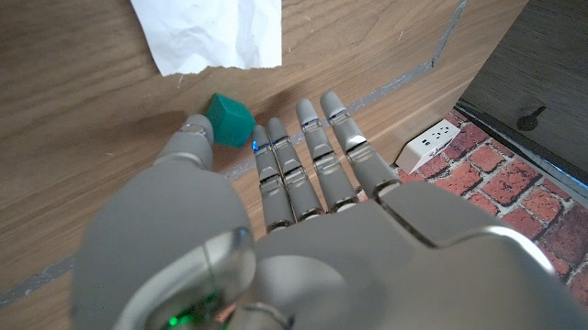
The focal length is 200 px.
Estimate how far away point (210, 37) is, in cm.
11.6
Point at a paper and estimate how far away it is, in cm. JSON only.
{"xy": [205, 33], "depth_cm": 11.4}
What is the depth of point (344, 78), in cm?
21.0
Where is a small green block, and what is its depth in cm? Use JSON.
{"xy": [230, 115], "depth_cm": 13.3}
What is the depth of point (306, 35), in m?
0.15
